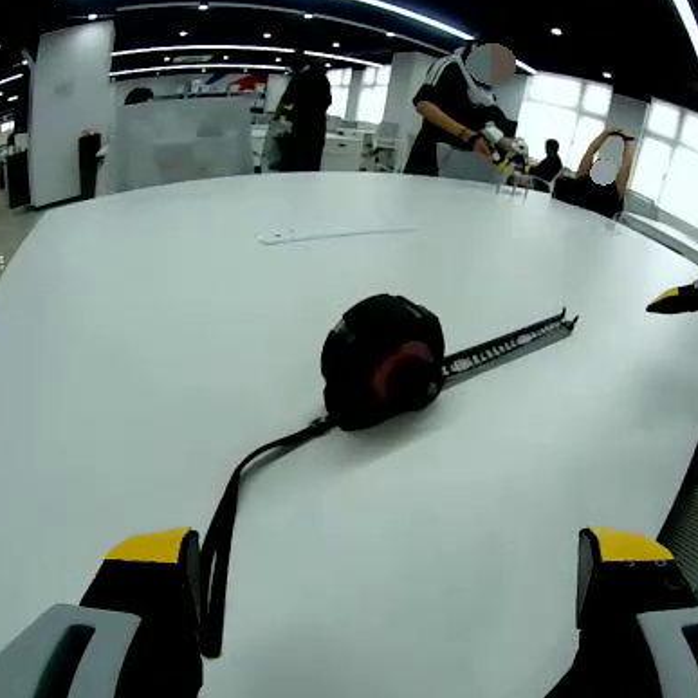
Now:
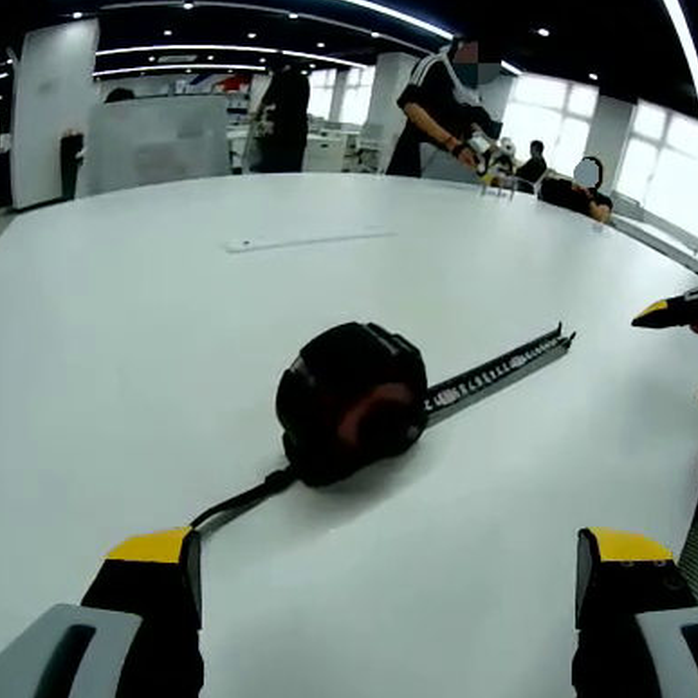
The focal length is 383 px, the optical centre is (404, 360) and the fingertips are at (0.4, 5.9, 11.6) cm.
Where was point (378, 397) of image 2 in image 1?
[405, 354]
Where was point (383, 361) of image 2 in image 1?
[409, 324]
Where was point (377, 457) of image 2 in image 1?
[402, 410]
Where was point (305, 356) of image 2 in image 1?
[346, 318]
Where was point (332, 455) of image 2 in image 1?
[365, 404]
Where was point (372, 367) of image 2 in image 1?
[400, 329]
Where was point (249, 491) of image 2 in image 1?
[297, 433]
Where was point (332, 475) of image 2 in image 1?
[364, 422]
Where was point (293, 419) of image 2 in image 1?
[333, 372]
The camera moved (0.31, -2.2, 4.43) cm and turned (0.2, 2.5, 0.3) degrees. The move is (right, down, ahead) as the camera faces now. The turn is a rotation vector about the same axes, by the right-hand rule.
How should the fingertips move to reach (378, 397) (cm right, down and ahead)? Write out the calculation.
In image 1: (405, 354)
Lens distortion: small
Corrected for the turn = (405, 354) rotated by (-0.2, -2.5, -0.3) degrees = (388, 355)
Disparity in y = 355 - 397 = -42 px
Pixels from centre = 355 - 360 = -5 px
Depth = (focal length * move down - pixels from centre * move ahead) / disparity = (383 * (-2.2) - (-5) * 4.43) / (-42) = (-842.6 - (-22.15)) / (-42) = -820.45 / (-42) = 19.5 cm
Right of the camera = (x - centre x) * depth / focal length = (378 - 404) * 19.5 / 383 = -1.3 cm
Down from the camera = (y - centre y) * depth / focal length = (397 - 360) * 19.5 / 383 = 1.9 cm
Offset = (right, down, depth) - fingertips = (-1.3, 1.9, 19.5) - (0.4, 5.9, 11.6) = (-1.7, -4.0, 7.9) cm
Between the fingers? no
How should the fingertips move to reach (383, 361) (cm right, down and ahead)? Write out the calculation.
In image 1: (409, 324)
Lens distortion: small
Corrected for the turn = (409, 324) rotated by (-0.2, -2.5, -0.3) degrees = (392, 325)
Disparity in y = 325 - 361 = -36 px
Pixels from centre = 325 - 360 = -35 px
Depth = (focal length * move down - pixels from centre * move ahead) / disparity = (383 * (-2.2) - (-35) * 4.43) / (-36) = (-842.6 - (-155.05)) / (-36) = -687.55 / (-36) = 19.1 cm
Right of the camera = (x - centre x) * depth / focal length = (383 - 404) * 19.1 / 383 = -1.0 cm
Down from the camera = (y - centre y) * depth / focal length = (361 - 360) * 19.1 / 383 = 0.0 cm
Offset = (right, down, depth) - fingertips = (-1.0, 0.0, 19.1) - (0.4, 5.9, 11.6) = (-1.4, -5.9, 7.5) cm
Between the fingers? no
